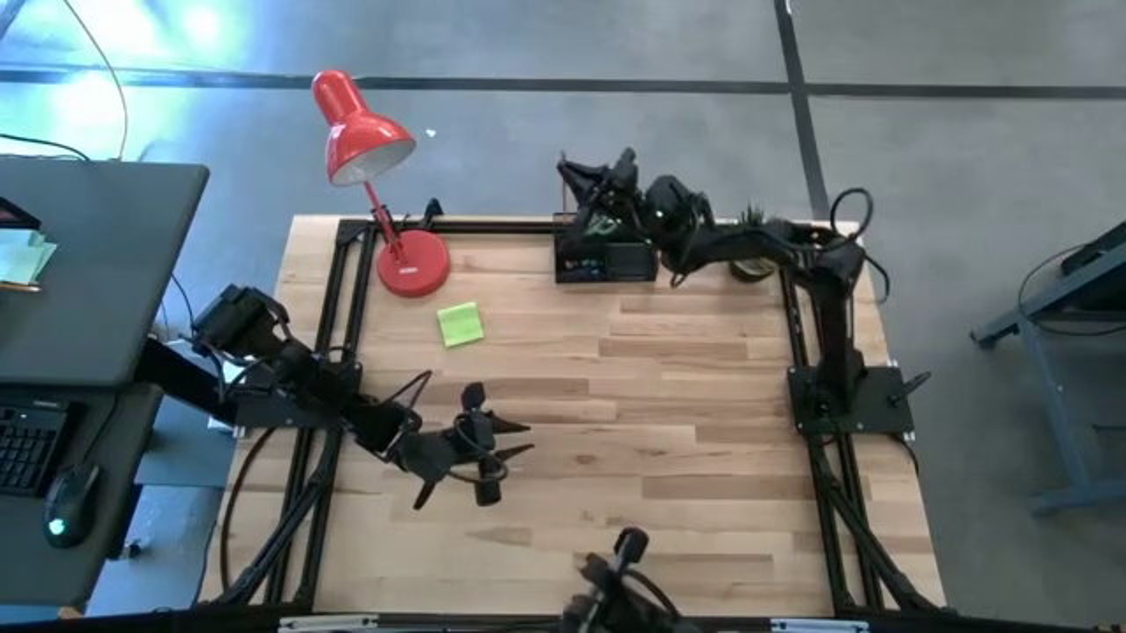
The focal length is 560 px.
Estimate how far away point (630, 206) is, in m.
0.909
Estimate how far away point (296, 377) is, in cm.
67.9
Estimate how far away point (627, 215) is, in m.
0.914
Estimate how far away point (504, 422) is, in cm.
89.9
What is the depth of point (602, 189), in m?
0.925
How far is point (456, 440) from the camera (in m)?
0.843
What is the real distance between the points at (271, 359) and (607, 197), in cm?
53.8
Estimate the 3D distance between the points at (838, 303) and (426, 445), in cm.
58.3
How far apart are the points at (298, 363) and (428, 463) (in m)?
0.211
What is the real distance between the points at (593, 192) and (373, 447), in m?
0.522
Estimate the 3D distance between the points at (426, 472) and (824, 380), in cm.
63.5
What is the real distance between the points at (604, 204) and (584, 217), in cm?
5.7
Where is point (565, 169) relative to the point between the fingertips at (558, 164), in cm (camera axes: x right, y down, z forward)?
1.2, 1.1, -1.0
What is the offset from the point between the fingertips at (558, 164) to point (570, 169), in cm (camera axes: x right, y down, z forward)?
2.1, 1.0, -0.4
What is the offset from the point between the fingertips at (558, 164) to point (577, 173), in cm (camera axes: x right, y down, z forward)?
3.3, 1.6, -0.4
